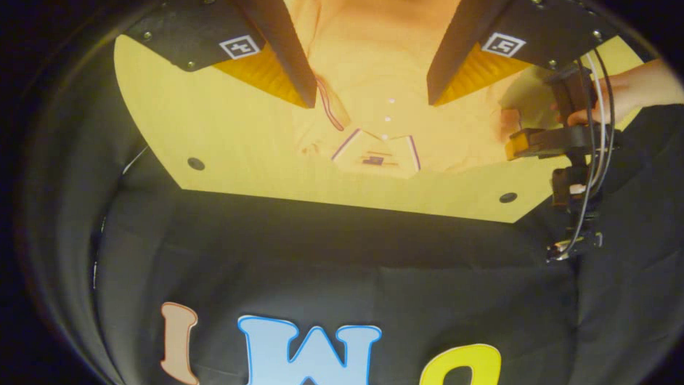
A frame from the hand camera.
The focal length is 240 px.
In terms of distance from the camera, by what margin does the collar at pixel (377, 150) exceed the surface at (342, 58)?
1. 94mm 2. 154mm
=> 2
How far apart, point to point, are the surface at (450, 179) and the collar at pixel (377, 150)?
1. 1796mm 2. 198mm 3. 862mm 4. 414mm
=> 2
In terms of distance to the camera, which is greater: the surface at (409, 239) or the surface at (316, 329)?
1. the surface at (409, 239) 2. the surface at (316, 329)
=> 1
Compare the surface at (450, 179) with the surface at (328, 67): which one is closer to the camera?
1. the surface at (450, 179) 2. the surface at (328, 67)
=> 2
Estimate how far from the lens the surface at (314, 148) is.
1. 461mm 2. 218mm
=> 1
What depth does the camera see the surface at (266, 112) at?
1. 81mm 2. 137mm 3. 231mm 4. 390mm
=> 4
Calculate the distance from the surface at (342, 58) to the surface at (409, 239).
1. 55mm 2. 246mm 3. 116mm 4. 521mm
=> 4
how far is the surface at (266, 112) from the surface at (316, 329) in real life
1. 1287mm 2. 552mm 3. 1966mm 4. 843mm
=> 2
